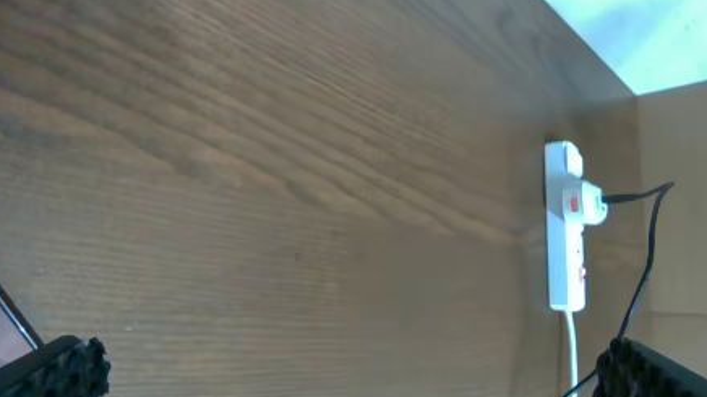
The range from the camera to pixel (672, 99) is 97.4cm.
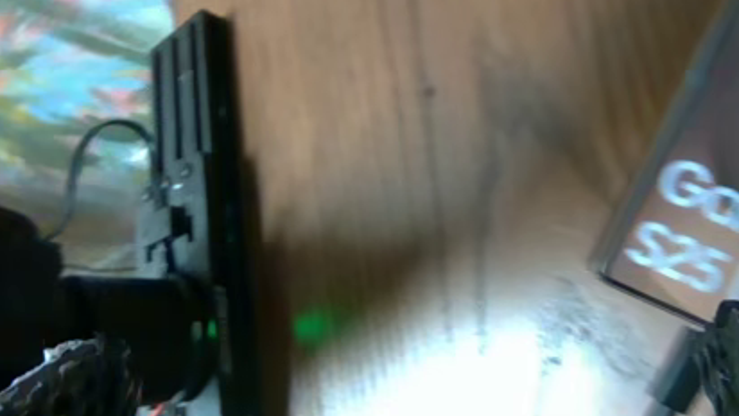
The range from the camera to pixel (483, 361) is 23.3cm.
